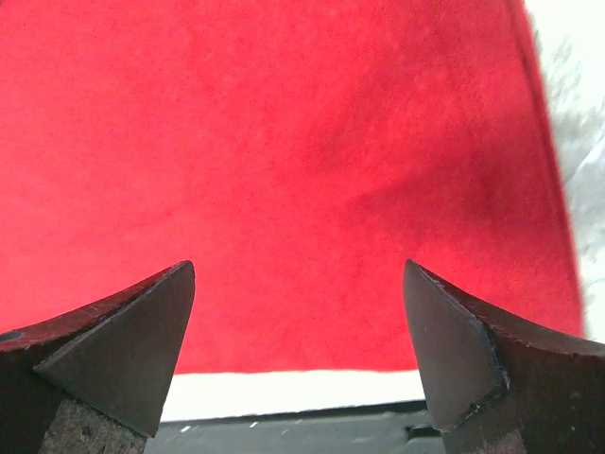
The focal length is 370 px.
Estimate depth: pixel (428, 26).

around 150 millimeters

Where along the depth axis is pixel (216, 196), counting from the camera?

around 220 millimeters

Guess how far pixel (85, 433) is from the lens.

around 79 millimeters

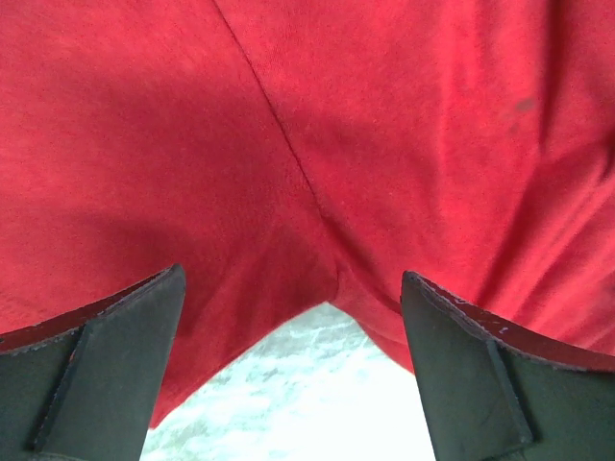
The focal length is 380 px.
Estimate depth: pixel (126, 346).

around 102 millimeters

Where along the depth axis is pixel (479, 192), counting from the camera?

around 199 millimeters

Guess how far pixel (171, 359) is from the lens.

around 173 millimeters

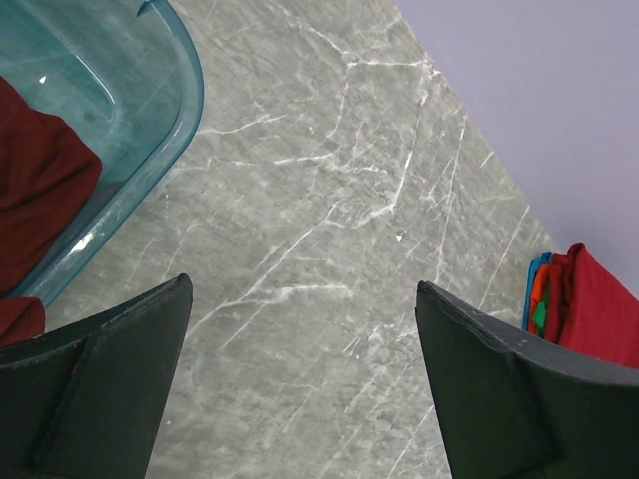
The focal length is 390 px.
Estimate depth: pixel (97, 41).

around 303 millimeters

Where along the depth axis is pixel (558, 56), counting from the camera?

around 520 millimeters

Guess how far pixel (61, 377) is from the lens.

around 75 millimeters

